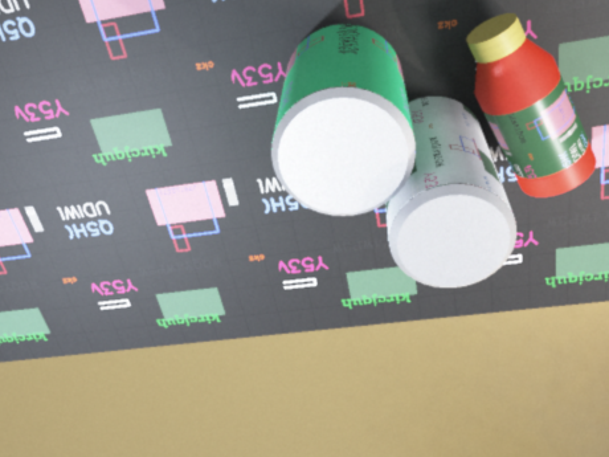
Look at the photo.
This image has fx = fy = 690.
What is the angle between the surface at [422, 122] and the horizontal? 90°
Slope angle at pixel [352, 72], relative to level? 90°
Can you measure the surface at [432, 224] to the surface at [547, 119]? 0.11 meters
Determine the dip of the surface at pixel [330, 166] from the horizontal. 0°
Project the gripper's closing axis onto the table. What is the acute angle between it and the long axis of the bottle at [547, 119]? 56°
